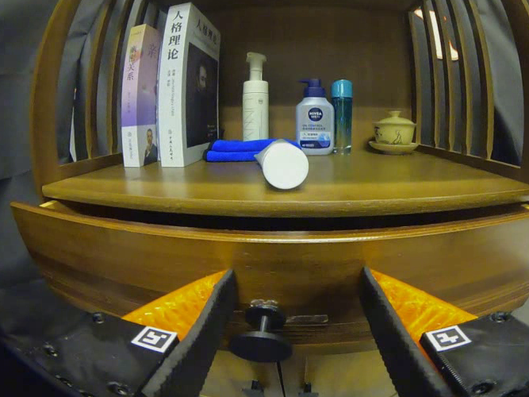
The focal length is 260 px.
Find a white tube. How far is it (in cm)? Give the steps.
Position in the image: (282, 164)
Edges: (265, 180), (303, 151)
Span in pixels = sqrt((303 - 265)^2 + (180 - 151)^2) = 48 px
Physical span: about 3.8 cm
Depth = focal length * physical span / span in pixels = 260 * 3.8 / 48 = 20.6 cm
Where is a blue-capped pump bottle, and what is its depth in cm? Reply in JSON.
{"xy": [315, 119], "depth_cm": 39.5}
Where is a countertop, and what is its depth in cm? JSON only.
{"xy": [391, 183], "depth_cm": 22.4}
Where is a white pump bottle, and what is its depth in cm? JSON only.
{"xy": [256, 99], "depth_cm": 39.9}
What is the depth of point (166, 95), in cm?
29.1
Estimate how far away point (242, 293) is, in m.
0.142
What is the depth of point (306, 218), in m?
0.176
